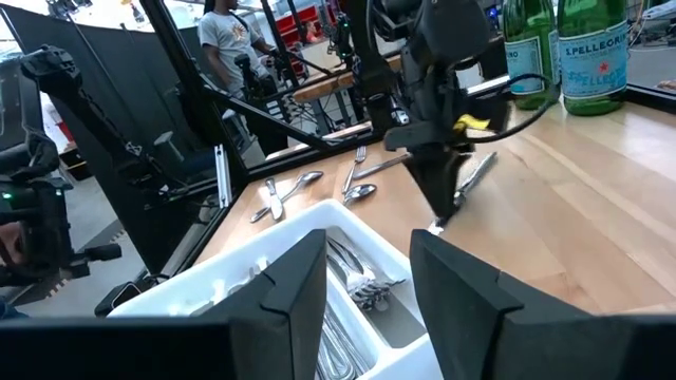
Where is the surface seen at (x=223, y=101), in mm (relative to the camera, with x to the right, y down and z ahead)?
(-249, -191, 745)

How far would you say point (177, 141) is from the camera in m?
2.687

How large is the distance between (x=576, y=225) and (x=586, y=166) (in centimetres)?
12.0

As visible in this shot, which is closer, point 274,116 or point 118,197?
point 274,116

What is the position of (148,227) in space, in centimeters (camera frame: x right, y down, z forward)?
(-118.0, 23.6, 212.7)

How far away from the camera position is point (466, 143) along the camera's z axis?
0.364 meters

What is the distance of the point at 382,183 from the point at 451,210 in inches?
7.04

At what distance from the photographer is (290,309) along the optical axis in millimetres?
60

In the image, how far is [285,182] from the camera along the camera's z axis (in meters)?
0.740

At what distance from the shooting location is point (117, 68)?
227.0 centimetres

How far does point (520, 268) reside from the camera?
0.313 meters

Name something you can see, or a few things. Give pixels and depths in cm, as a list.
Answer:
- slim shiny utensil [472, 176]: 48.3 cm

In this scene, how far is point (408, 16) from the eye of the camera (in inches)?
15.06

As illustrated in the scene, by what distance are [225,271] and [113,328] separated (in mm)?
432

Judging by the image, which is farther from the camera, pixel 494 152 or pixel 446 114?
pixel 494 152

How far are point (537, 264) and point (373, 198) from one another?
0.260m

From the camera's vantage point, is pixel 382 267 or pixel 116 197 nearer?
pixel 382 267

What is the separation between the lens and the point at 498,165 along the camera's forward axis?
0.489 m
